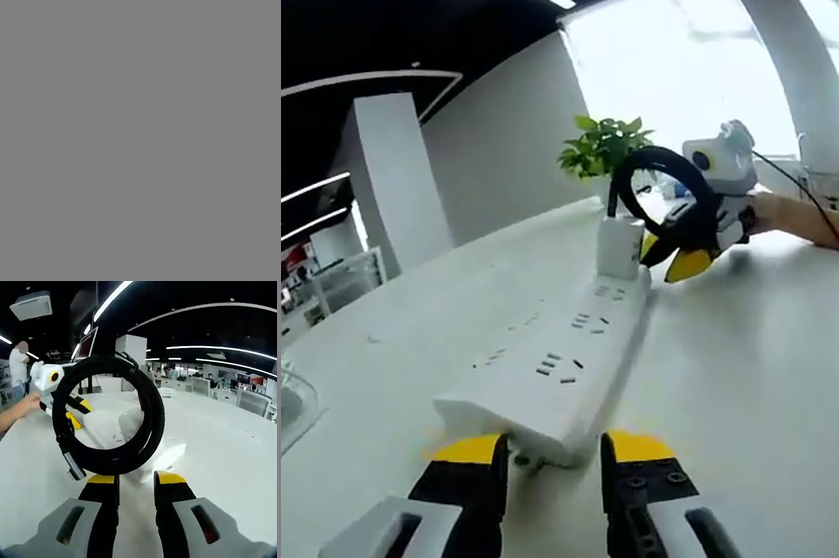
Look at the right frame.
Determine whether the white charger @ <620, 244> is narrower than 0.8 inches. (yes/no)
=> no
Please identify which of the white charger @ <620, 244> and the white power strip @ <554, 369> is nearest the camera.
=> the white power strip
What is the distance between the potted plant @ <604, 143> and the white power strip @ <554, 369>, measured point to point?
=> 35 inches
